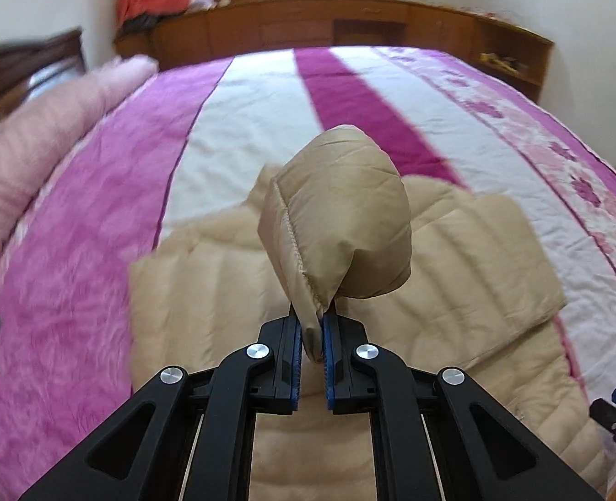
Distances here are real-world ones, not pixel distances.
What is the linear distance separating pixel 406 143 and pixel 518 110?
538 millimetres

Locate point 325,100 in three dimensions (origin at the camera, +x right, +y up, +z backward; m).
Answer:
(0.041, 0.357, -0.602)

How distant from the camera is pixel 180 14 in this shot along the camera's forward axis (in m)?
1.312

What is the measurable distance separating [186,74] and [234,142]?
2.875 feet

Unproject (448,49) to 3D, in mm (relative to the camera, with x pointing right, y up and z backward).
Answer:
(1085, 1516, -1524)

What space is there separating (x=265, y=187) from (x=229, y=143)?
0.213m

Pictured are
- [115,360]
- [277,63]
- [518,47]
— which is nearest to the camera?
[115,360]

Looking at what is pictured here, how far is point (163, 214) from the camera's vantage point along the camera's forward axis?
1.262 feet

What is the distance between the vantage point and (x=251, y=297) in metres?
0.272

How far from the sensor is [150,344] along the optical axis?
0.223 metres

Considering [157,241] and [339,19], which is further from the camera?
[339,19]

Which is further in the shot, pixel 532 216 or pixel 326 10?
pixel 326 10

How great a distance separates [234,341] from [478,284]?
237mm

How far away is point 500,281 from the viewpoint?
0.762ft

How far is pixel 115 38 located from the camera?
1244 millimetres

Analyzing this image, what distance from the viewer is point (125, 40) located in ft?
4.222

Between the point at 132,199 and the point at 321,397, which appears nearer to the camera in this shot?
the point at 321,397

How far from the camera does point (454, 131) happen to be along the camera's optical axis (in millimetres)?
488

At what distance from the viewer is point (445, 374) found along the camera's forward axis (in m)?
0.064

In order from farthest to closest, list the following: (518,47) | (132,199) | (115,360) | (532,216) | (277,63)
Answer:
1. (518,47)
2. (277,63)
3. (132,199)
4. (532,216)
5. (115,360)

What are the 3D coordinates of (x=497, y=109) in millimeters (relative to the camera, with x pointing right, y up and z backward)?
(536, 386, -579)

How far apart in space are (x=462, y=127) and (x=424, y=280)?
447mm

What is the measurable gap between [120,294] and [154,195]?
0.624 feet
